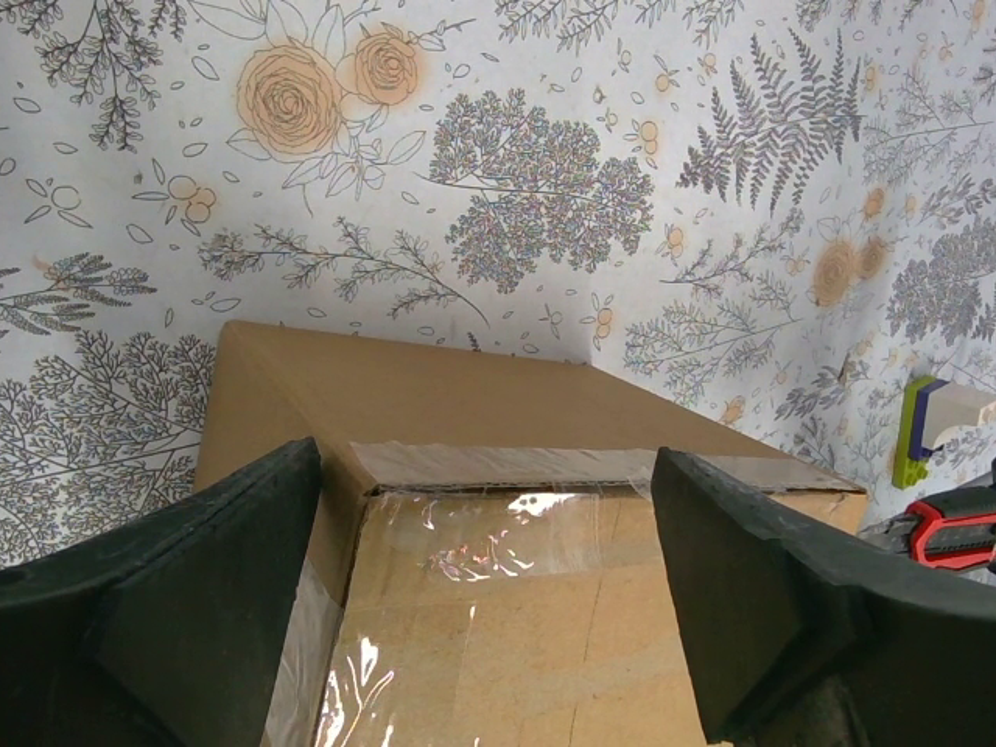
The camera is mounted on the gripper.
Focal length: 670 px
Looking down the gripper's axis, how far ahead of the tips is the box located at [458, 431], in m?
About 0.026m.
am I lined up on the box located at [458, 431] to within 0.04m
Yep.
